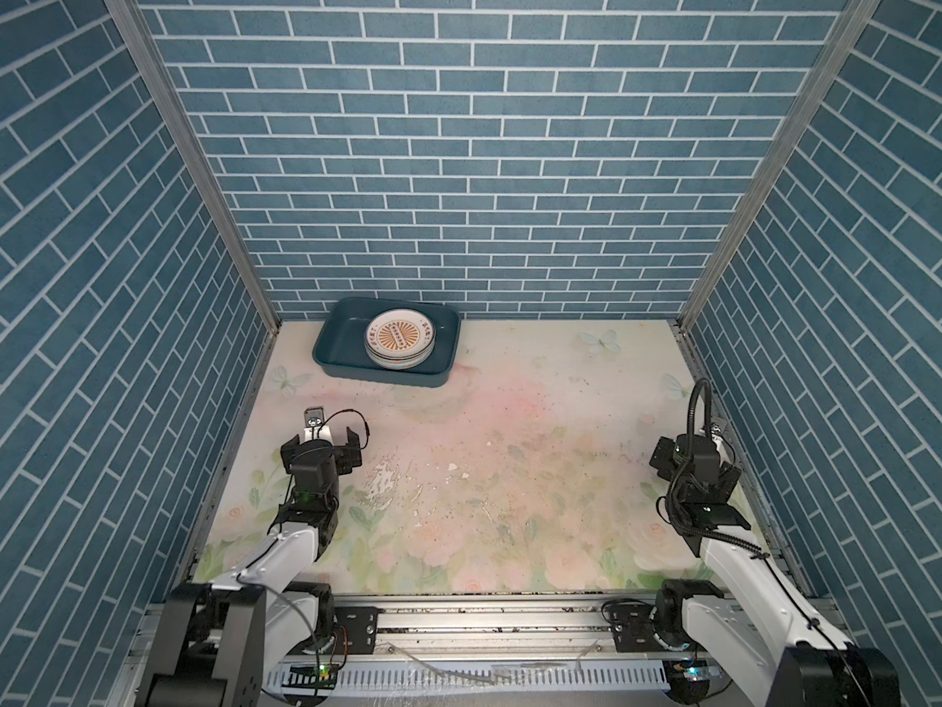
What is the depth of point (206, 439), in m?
0.967
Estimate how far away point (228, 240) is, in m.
1.052
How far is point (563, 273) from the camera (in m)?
1.159
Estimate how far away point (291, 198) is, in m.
1.002
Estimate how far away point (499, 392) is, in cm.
109.9
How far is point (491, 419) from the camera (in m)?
1.040
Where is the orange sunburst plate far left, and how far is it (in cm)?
(397, 338), 113.0 cm
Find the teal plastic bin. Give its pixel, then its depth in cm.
(341, 356), 116.3 cm
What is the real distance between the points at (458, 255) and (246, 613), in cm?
88.4
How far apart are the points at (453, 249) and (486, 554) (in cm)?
71.1
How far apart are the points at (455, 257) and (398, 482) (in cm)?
57.4
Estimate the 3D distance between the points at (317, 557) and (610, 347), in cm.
90.0
